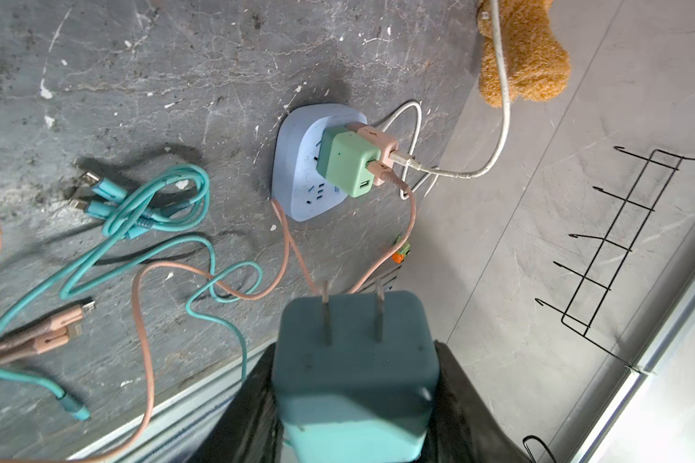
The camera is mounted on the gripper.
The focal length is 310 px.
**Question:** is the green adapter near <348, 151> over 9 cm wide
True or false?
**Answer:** false

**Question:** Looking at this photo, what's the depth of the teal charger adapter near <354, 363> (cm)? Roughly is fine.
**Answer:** 8

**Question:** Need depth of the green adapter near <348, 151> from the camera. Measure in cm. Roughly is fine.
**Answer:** 24

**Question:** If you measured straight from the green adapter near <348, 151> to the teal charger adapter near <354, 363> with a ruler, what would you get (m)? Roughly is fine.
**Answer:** 0.18

